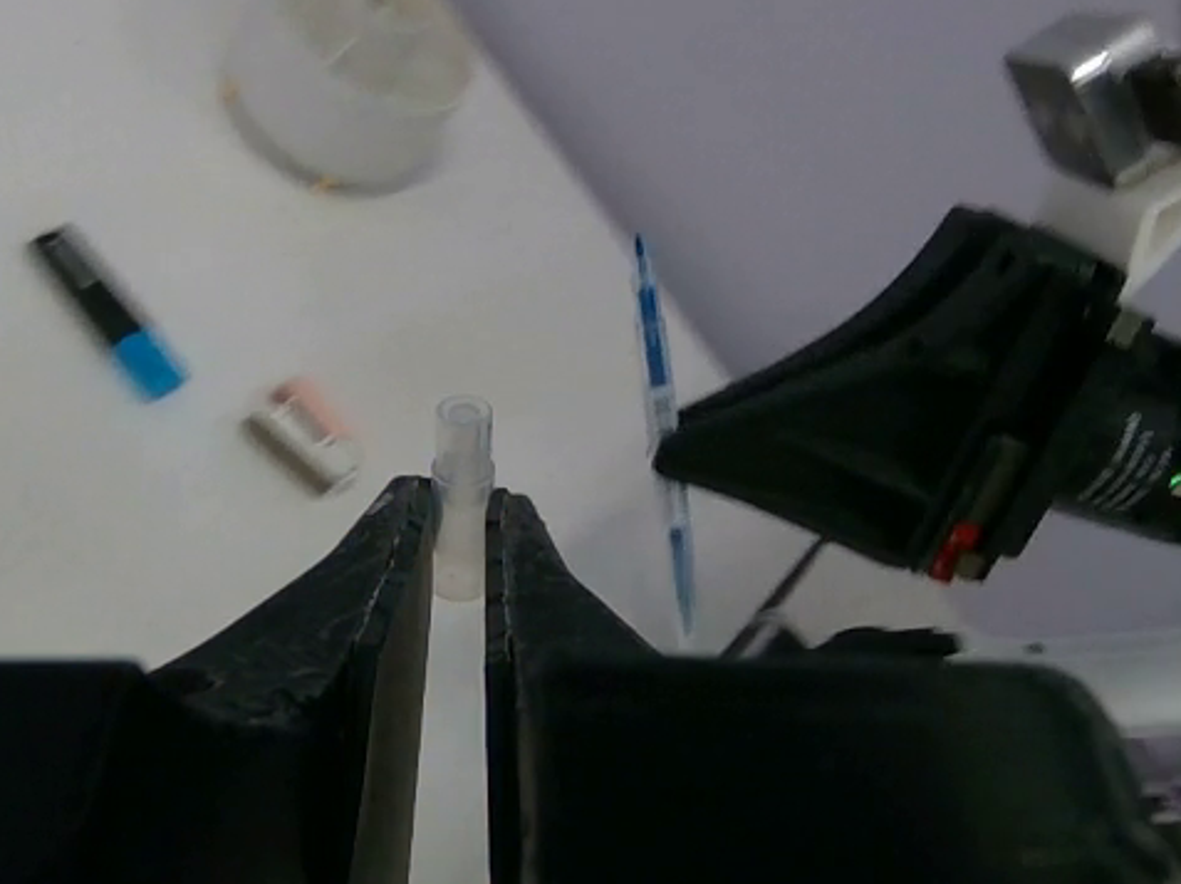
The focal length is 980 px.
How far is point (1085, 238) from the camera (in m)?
0.263
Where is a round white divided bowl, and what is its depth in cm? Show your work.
Position in the image: (352, 80)
Endpoints: (244, 17), (452, 111)
Span in the image = sqrt((452 - 244)**2 + (111 - 17)**2) = 228 px
Real span ~ 13.6 cm
Depth = focal length * real span / span in the image = 980 * 13.6 / 228 = 58.5 cm
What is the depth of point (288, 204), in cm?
62.6
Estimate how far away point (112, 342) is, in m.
0.494
